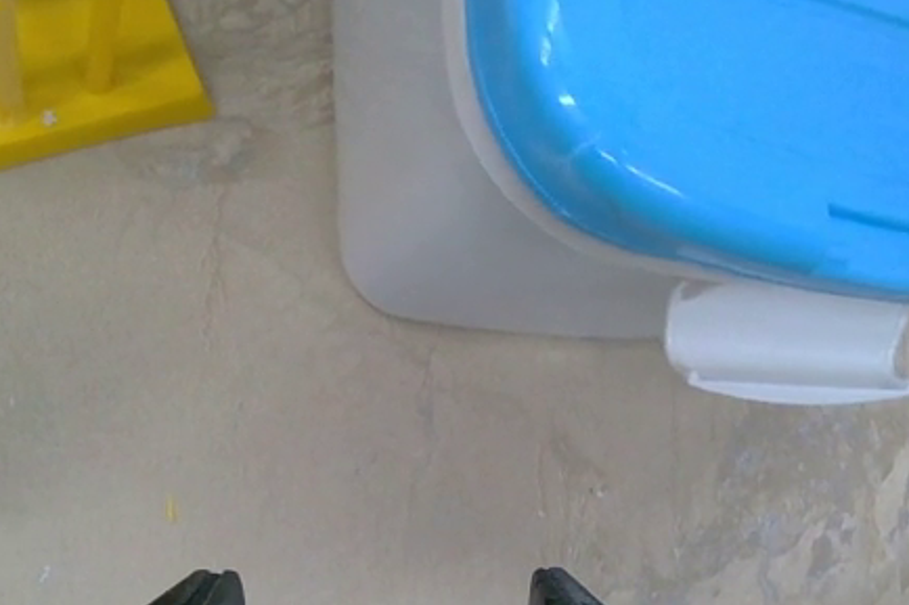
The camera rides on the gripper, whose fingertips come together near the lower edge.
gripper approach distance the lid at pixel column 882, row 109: 11.3 centimetres.
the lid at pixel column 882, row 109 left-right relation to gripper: Right.
